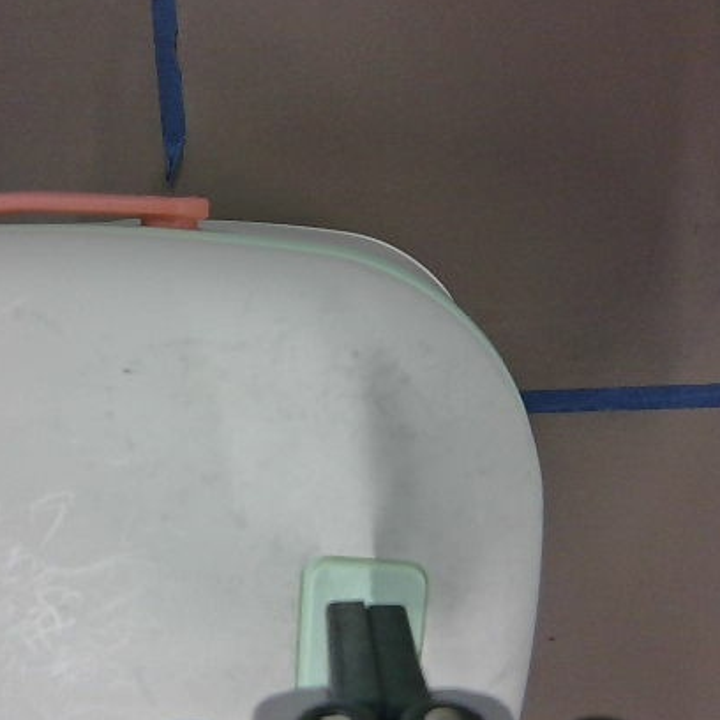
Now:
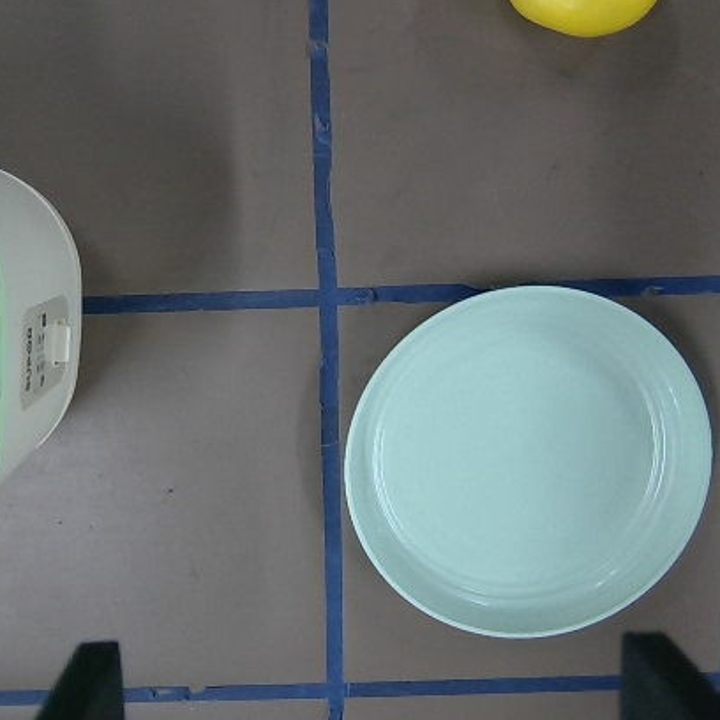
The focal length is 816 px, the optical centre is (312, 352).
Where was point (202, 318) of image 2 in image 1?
[609, 421]
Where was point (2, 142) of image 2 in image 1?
[353, 197]
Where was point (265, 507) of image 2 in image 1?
[679, 663]
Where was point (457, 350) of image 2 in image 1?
out of view
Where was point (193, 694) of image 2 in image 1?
out of view
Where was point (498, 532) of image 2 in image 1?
out of view
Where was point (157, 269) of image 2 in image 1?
[553, 358]
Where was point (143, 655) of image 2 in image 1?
out of view
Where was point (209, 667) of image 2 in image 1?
out of view
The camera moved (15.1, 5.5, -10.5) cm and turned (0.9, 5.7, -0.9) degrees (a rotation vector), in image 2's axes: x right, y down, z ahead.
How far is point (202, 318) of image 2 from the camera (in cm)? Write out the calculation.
In image 1: (609, 421)
Lens distortion: small
With the camera's turn undone = (609, 421) rotated by (-0.9, -5.7, 0.9) degrees = (519, 436)
Parallax in x = 519 - 202 = 317 px
Pixels from centre = 519 - 312 = 207 px
Depth = (focal length * move right - pixels from centre * move ahead) / parallax = (816 * 15.1 - 207 * (-10.5)) / 317 = (12321.6 - (-2173.5)) / 317 = 14495.1 / 317 = 45.7 cm
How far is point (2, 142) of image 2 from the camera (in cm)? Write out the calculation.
In image 1: (353, 197)
Lens distortion: small
With the camera's turn undone = (353, 197) rotated by (-0.9, -5.7, 0.9) degrees = (274, 210)
Parallax in x = 274 - 2 = 272 px
Pixels from centre = 274 - 312 = -38 px
Depth = (focal length * move right - pixels from centre * move ahead) / parallax = (816 * 15.1 - (-38) * (-10.5)) / 272 = (12321.6 - 399) / 272 = 11922.6 / 272 = 43.8 cm
